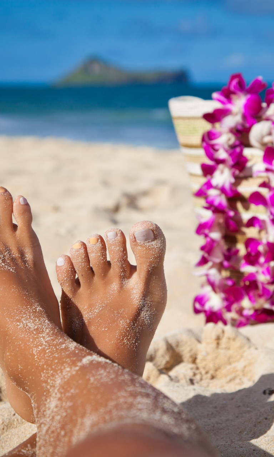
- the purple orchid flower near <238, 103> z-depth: 0.712 meters.
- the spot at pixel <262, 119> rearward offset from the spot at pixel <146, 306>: 0.095 meters.
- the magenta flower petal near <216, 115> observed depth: 0.721 meters.
